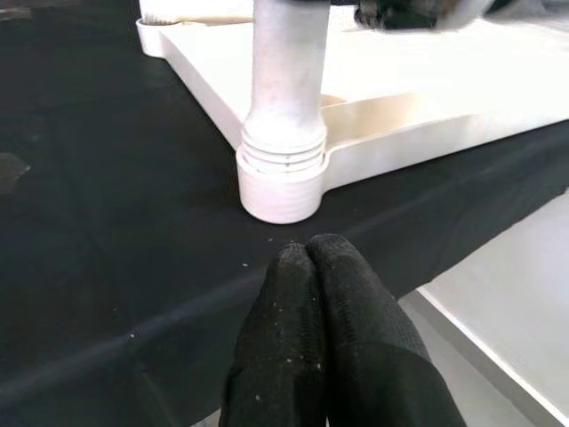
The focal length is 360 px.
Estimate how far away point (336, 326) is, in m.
0.065
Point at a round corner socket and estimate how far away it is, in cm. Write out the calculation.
Location: (281, 197)
Opposite edges: (239, 181), (323, 191)
Span in the image = sqrt((323 - 239)^2 + (191 - 181)^2) = 85 px
Physical span ≈ 5.4 cm
Depth = focal length * physical span / span in the image = 360 * 5.4 / 85 = 22.9 cm
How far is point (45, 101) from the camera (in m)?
0.331
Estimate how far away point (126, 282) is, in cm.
19.6
